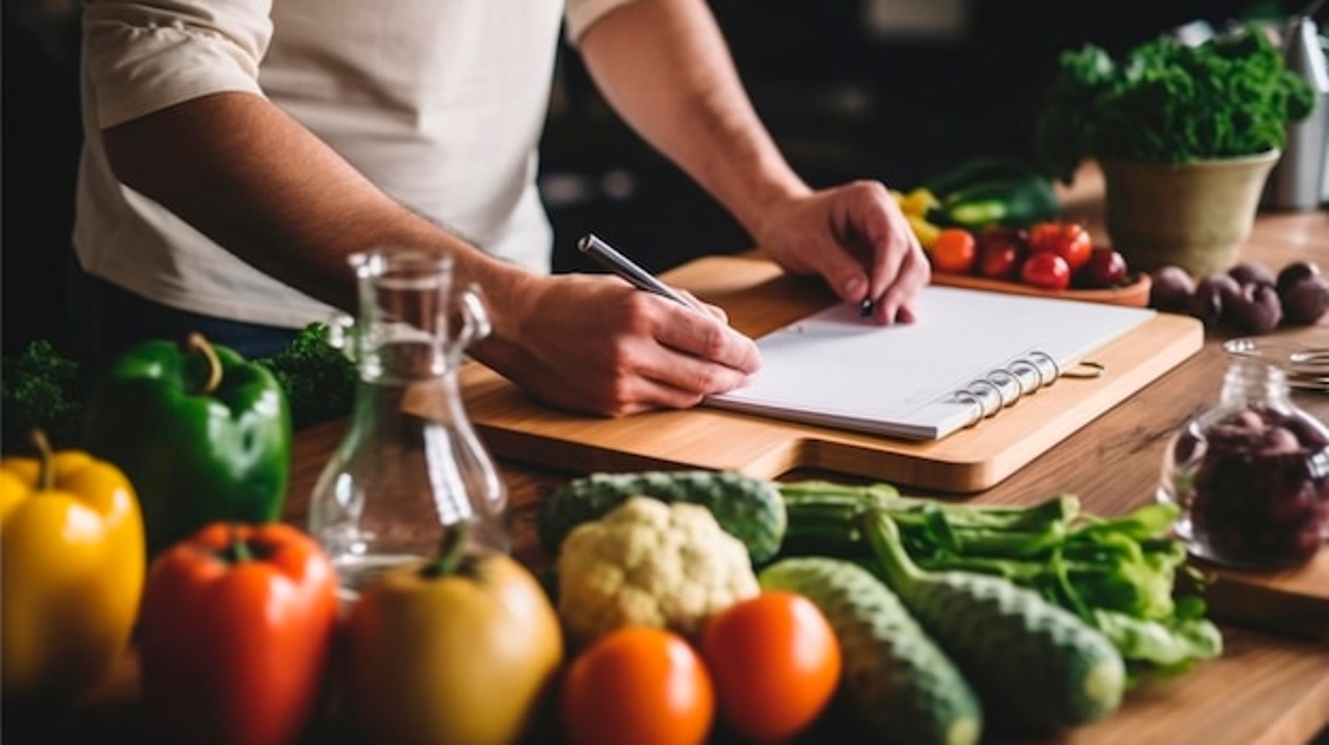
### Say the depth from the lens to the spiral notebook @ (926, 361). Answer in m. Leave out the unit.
1.70

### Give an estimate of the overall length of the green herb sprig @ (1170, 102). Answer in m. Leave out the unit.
0.20

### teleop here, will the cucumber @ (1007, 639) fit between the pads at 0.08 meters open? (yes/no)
Yes

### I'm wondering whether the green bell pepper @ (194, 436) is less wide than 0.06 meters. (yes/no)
No

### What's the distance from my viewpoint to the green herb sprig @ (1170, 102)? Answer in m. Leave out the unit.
1.99

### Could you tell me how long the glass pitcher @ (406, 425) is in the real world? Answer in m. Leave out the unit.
0.15

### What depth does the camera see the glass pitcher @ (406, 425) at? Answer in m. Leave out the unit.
1.29

